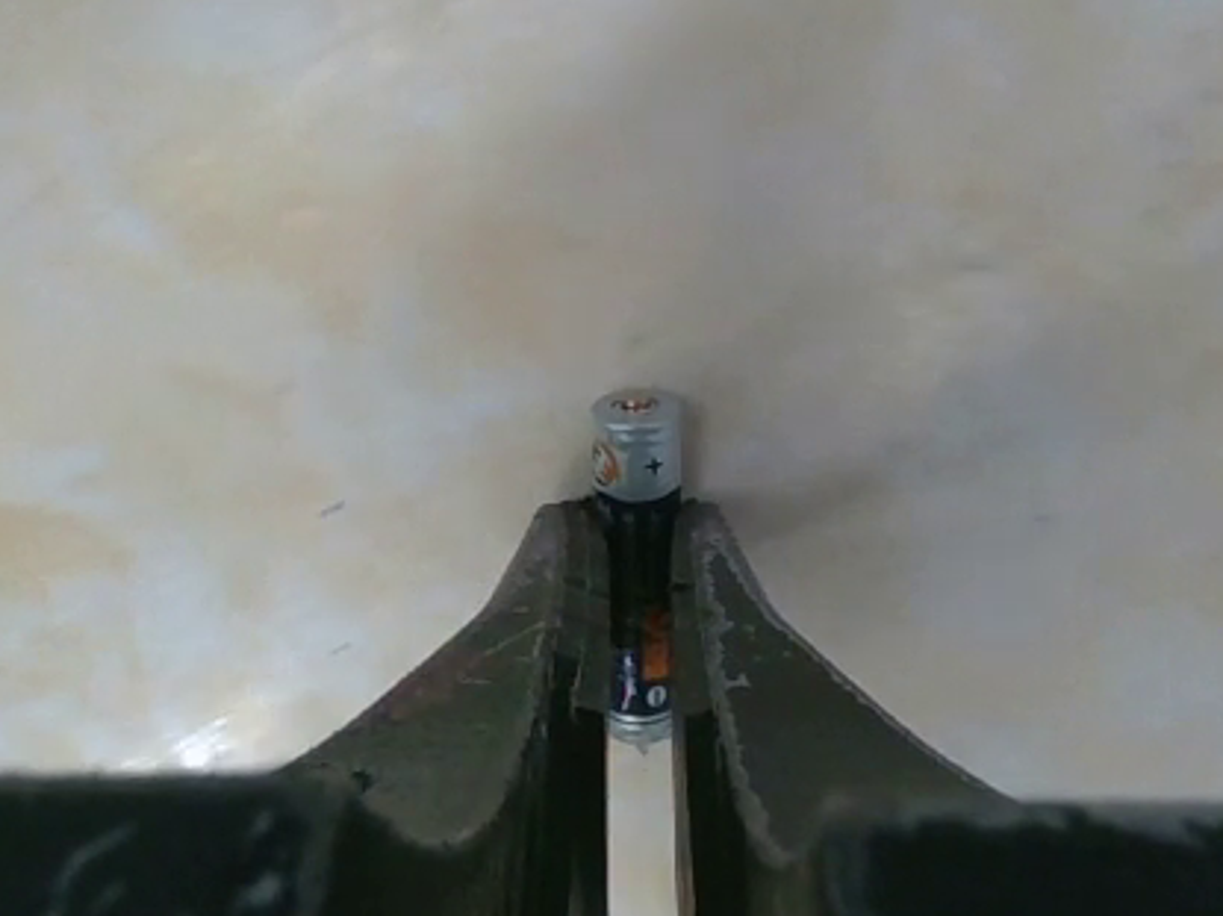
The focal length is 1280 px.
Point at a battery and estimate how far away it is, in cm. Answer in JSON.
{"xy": [635, 455], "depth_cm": 14.1}
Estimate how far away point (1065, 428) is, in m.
0.146
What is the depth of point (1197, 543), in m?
0.151
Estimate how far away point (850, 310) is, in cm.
14.1
